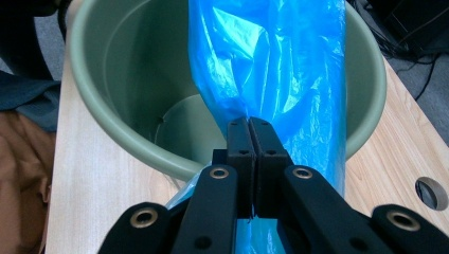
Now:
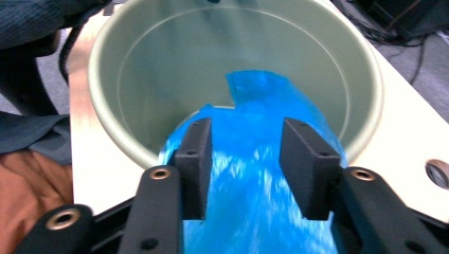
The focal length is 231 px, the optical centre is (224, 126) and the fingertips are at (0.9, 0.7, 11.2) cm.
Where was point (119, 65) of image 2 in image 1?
[105, 41]
